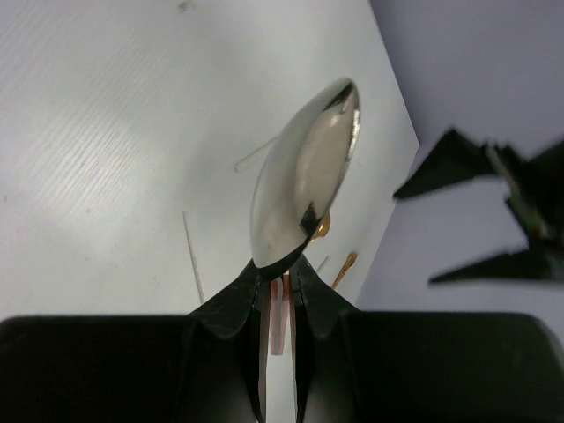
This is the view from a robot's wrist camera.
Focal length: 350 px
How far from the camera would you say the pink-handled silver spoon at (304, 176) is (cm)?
around 11 centimetres

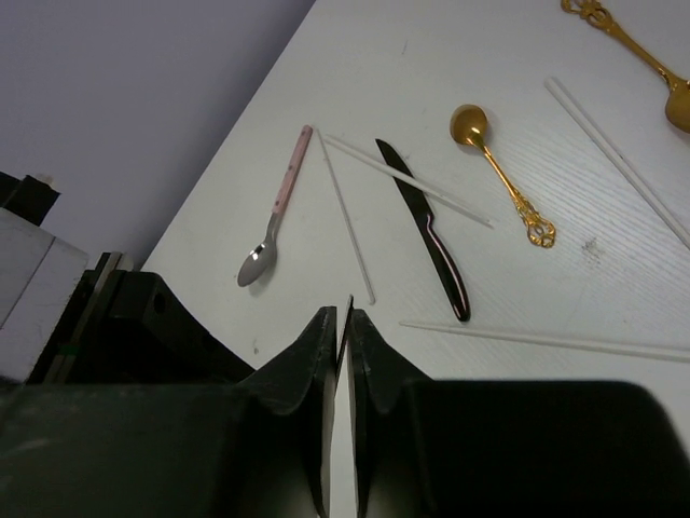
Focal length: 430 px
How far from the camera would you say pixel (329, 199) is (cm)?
around 48 centimetres

